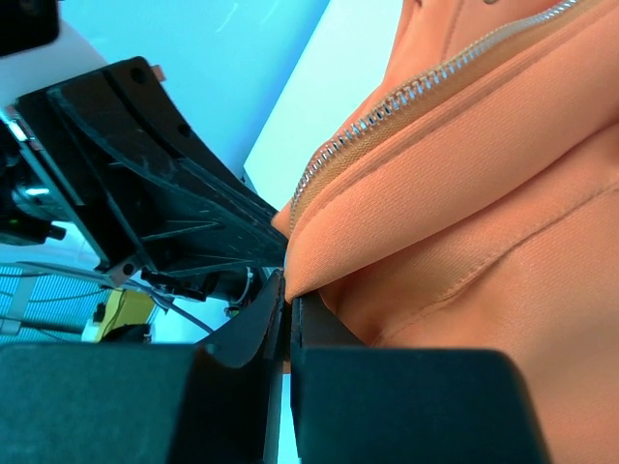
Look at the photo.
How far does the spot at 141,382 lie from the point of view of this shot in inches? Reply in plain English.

Around 1.2 inches.

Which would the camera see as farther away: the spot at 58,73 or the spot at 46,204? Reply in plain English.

The spot at 46,204 is deeper.

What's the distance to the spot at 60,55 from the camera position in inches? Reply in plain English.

The depth is 6.8 inches.

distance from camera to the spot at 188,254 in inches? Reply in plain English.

That's 8.1 inches.

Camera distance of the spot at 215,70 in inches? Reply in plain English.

The camera is 27.0 inches from the spot at 215,70.

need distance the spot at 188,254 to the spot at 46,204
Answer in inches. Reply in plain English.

Just about 4.0 inches.

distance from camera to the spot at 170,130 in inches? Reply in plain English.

Looks like 7.1 inches.

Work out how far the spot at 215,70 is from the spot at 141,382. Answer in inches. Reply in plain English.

29.3 inches or so.

